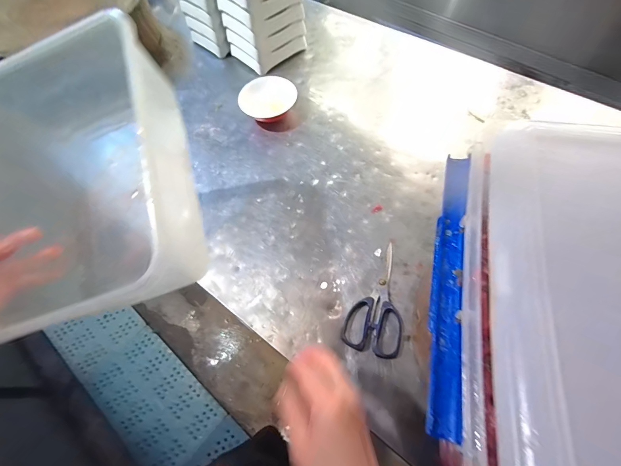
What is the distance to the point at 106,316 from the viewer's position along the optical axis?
1212 millimetres

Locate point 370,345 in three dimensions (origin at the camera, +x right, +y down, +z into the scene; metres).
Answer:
(0.087, 0.163, 0.448)

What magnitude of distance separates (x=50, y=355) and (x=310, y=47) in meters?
1.384

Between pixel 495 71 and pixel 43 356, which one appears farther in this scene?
pixel 43 356

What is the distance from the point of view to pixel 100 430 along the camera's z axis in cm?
110.6

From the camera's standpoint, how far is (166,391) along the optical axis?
44.02 inches

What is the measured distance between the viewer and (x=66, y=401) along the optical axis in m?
1.106

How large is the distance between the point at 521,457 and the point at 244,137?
2.100ft

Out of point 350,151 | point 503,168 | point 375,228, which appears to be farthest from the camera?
point 350,151

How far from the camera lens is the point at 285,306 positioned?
1.586 feet

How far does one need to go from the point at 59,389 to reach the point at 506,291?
58.25 inches

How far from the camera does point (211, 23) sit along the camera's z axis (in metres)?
0.721

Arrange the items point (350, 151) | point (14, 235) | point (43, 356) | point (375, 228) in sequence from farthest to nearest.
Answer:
point (43, 356) → point (350, 151) → point (375, 228) → point (14, 235)

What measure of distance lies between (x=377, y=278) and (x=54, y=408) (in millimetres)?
1189

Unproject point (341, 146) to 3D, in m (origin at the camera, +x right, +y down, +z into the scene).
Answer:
(0.063, -0.175, 0.624)

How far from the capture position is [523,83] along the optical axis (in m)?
0.696

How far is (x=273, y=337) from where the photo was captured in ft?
1.511

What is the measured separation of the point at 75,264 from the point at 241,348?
88.2 cm

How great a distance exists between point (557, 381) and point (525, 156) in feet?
0.653

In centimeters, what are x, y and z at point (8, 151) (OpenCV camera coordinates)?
(-36.0, -9.7, 36.7)

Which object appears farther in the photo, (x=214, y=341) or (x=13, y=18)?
(x=214, y=341)

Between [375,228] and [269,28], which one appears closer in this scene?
[375,228]

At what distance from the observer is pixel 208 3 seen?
67.8 centimetres
